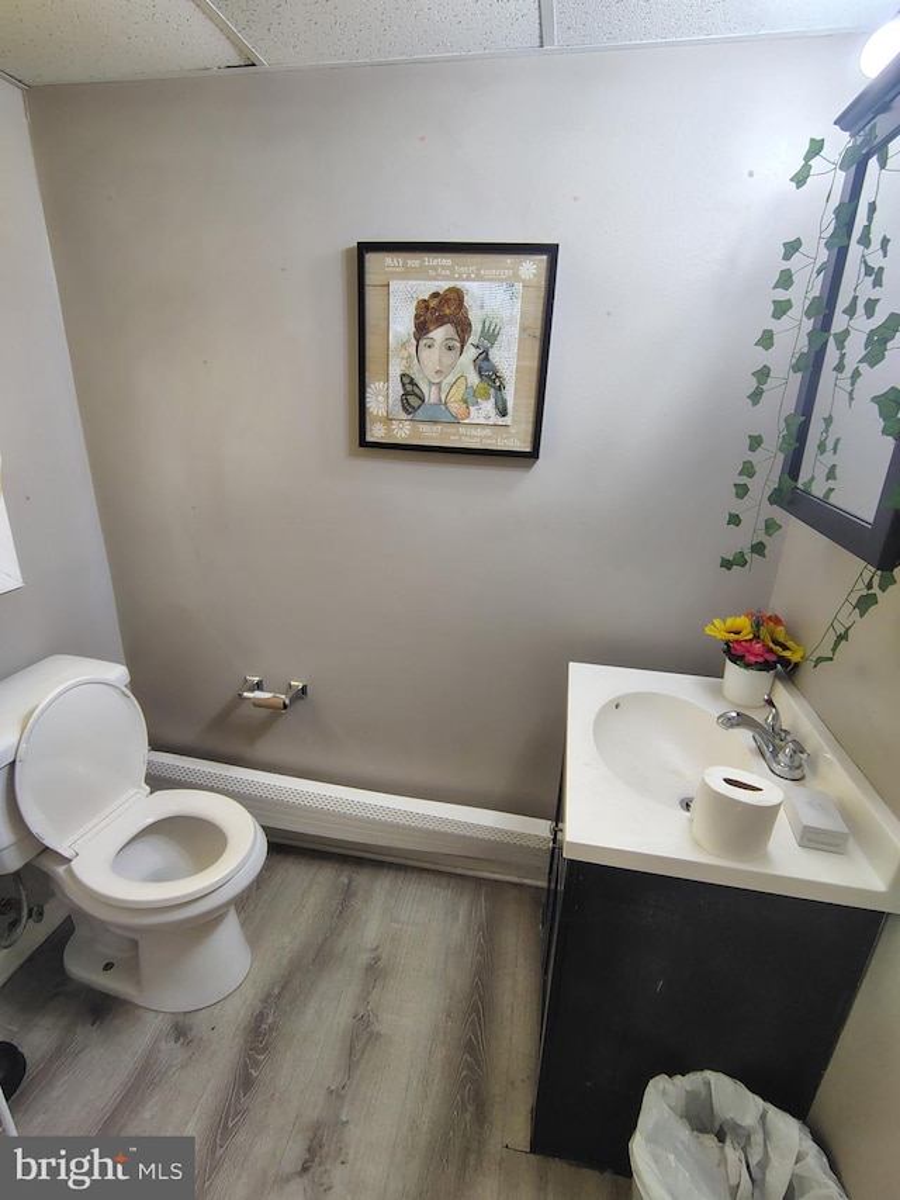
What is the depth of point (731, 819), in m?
0.848
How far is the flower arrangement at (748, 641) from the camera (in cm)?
124.7
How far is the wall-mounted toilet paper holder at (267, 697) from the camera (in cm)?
177.2
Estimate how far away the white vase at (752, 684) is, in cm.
126.8
